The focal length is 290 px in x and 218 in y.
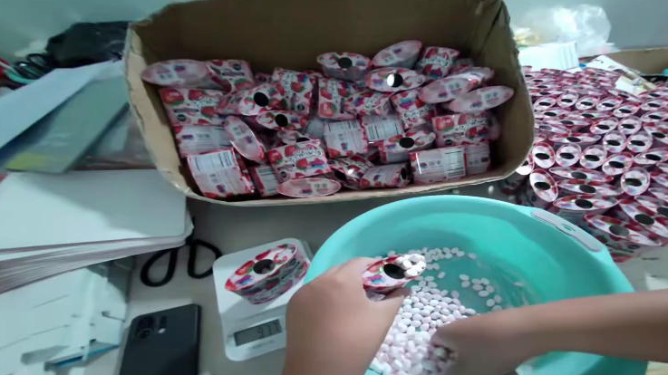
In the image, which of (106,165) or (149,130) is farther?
(106,165)

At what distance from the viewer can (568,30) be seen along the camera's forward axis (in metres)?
0.835

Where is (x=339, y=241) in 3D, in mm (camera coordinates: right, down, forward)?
(7, 81, 317)

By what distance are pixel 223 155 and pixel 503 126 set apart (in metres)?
0.437

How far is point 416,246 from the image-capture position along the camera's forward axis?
15.32 inches

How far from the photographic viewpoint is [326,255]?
30.5 cm

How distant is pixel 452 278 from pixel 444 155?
246mm

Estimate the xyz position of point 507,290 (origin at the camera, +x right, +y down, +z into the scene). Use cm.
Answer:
(22.4, 17.5, 31.5)

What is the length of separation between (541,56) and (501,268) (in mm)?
869

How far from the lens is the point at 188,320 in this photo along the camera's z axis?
0.362 m

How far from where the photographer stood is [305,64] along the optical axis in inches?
22.21

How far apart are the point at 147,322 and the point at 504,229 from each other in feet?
1.584

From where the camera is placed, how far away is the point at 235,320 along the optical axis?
332 millimetres

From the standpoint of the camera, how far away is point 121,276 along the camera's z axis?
439 mm

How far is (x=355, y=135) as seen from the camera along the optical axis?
500 millimetres

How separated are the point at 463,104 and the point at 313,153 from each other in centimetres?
24.0

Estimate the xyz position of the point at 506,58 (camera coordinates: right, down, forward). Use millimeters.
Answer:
(245, -238, 422)

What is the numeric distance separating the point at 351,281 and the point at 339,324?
0.140ft

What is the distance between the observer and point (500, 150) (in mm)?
476
